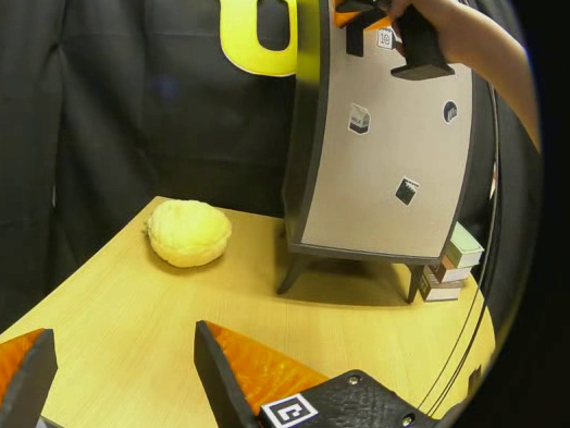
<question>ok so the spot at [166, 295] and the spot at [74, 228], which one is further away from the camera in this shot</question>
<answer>spot at [74, 228]</answer>
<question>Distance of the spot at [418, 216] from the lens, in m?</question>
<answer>0.632</answer>
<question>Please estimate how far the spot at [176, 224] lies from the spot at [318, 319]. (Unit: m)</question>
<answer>0.374</answer>
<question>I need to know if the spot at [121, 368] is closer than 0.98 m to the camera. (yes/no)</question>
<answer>yes</answer>
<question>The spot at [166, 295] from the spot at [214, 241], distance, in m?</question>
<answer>0.166</answer>
